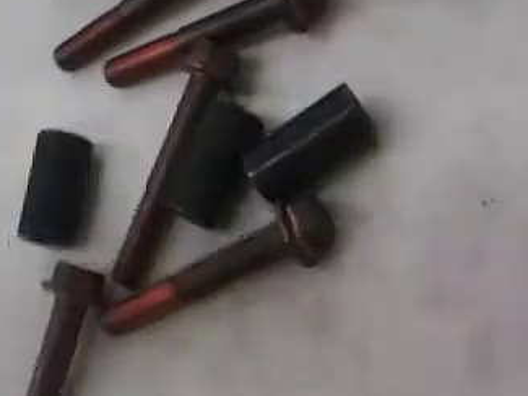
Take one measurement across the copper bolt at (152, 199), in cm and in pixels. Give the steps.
Physical size ≈ 7.4 cm
Opposite edges: (117, 282), (219, 47)
Size in pixels = √((219 - 117)² + (282 - 47)²) = 256 px
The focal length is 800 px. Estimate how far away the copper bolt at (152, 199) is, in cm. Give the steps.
Distance = focal length · physical size / size in pixels = 800 · 7.4 / 256 = 23.1 cm
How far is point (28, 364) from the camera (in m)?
0.247
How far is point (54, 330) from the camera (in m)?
0.234
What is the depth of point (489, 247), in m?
0.194
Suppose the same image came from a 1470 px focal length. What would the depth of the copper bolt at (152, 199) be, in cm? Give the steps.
Distance = focal length · physical size / size in pixels = 1470 · 7.4 / 256 = 42.5 cm
